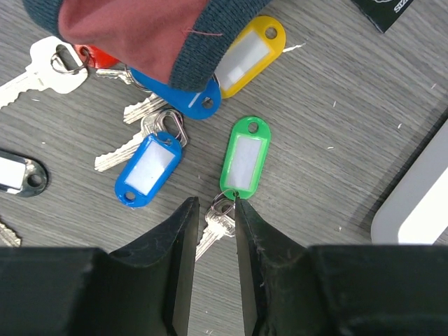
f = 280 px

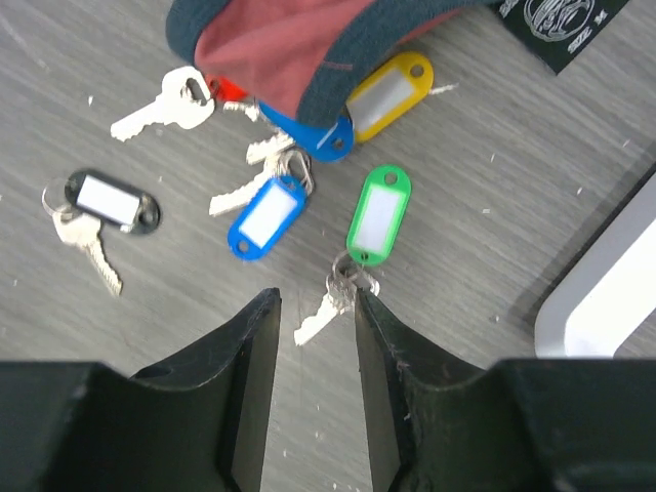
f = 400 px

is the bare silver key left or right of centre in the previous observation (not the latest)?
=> left
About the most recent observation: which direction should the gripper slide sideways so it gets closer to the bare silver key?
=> left
